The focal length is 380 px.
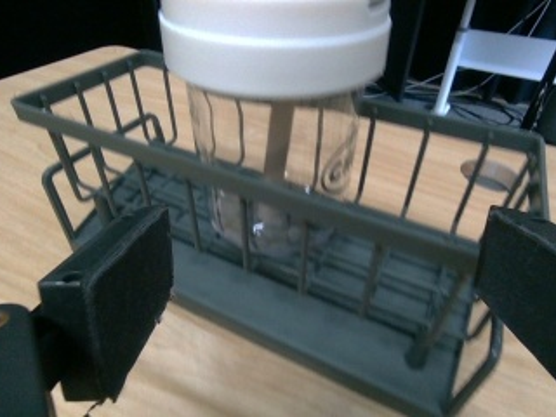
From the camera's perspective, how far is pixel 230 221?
0.169m

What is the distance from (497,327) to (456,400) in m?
0.040

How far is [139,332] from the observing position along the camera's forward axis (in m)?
0.079

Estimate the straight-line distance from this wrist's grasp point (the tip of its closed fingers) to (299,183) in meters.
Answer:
0.036

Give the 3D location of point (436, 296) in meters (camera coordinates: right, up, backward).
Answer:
(0.077, -0.042, -0.180)

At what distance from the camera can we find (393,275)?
19.4cm

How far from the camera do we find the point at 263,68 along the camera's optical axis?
11.1 cm

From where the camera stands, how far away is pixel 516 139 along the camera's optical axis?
16.5 cm

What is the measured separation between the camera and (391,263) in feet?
0.660

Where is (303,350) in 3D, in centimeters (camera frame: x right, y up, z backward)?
(1.2, -6.8, -18.2)

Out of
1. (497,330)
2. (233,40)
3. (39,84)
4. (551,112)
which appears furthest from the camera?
(551,112)

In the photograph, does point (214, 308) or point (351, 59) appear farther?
point (214, 308)

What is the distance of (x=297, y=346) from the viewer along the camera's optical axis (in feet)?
0.600

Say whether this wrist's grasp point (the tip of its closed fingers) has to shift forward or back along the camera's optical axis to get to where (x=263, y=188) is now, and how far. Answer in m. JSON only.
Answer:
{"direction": "forward", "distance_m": 0.021}

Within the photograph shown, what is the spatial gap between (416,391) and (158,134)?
231 millimetres

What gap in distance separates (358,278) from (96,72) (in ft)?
0.609

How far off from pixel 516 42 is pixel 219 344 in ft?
5.531

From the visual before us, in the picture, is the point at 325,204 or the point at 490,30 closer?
the point at 325,204

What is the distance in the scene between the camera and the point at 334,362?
0.177 metres

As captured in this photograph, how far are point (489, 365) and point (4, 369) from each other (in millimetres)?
142

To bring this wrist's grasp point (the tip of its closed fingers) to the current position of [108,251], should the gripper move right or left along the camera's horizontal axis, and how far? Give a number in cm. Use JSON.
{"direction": "left", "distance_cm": 4.3}

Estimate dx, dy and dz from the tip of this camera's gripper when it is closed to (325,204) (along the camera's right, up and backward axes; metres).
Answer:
(0.005, 0.008, -0.015)

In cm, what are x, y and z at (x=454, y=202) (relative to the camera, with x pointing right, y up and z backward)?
(13.8, 0.5, -29.2)

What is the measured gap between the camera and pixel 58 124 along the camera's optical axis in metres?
0.171

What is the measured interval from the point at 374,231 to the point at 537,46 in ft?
5.566

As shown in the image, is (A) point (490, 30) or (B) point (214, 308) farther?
(A) point (490, 30)

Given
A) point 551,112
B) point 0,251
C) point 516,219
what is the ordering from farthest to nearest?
point 551,112 → point 0,251 → point 516,219
